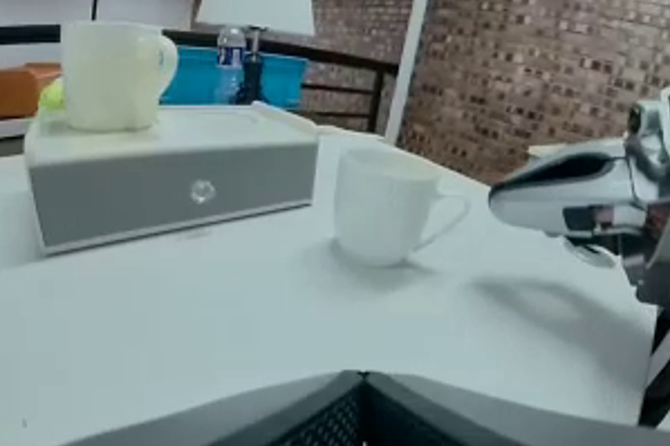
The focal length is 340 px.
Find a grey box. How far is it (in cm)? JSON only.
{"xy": [205, 166], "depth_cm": 25.2}
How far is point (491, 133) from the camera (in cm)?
205.9
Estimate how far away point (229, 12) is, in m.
0.483
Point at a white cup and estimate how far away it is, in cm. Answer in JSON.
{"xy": [388, 191], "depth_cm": 22.6}
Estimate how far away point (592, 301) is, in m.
0.269
